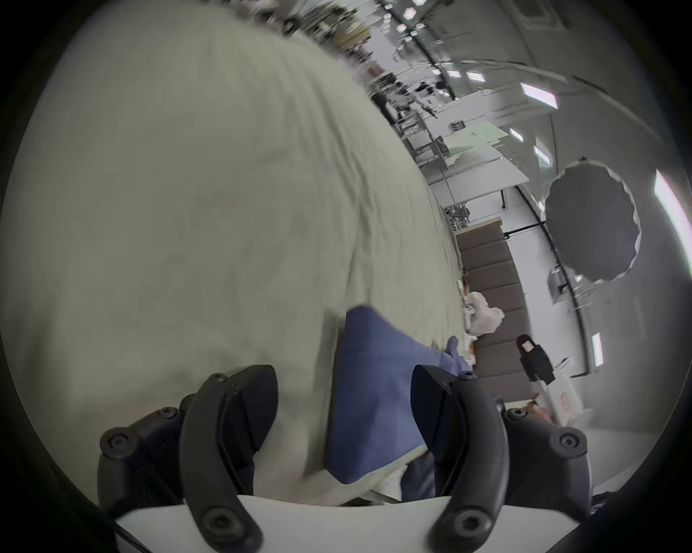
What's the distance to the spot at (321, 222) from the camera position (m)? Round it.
Roughly 0.17 m

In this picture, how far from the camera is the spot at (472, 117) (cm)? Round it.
Roughly 362 cm

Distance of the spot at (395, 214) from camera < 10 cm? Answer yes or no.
No

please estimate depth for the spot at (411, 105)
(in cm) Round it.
Roughly 286 cm

